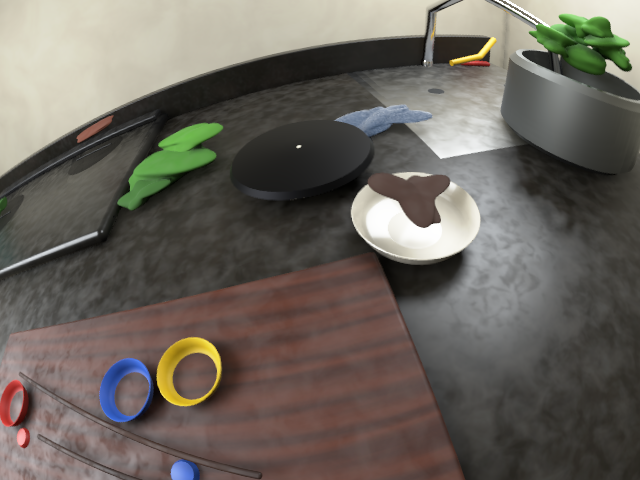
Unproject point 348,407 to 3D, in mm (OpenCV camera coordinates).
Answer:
(36, 211, 347)

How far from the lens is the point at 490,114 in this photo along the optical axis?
0.904 metres

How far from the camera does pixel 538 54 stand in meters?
0.777

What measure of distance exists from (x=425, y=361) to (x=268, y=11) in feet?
6.032

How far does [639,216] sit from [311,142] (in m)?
0.918

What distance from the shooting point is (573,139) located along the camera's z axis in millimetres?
598

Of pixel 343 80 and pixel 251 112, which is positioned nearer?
pixel 251 112

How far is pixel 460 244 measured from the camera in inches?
20.00

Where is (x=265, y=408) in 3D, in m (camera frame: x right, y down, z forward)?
(-0.072, 0.222, 0.358)

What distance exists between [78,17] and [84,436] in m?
2.079

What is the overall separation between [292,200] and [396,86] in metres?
0.824

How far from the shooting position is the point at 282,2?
54.09 inches

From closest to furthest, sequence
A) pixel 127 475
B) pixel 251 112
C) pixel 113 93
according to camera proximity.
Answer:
pixel 127 475 < pixel 251 112 < pixel 113 93

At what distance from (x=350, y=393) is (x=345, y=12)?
1.914 m

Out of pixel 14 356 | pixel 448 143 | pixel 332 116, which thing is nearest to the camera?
pixel 14 356

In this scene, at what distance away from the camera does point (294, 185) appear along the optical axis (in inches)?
25.40

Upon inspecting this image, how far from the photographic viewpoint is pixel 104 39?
4.028 ft

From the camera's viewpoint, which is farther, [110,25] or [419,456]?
[110,25]

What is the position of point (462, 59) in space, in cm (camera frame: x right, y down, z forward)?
(67.0, -84.9, 116.3)

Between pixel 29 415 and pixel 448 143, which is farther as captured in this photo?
pixel 448 143

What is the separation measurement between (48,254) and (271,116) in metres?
0.915

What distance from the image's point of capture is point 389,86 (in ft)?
3.834

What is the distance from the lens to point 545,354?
35.7 centimetres
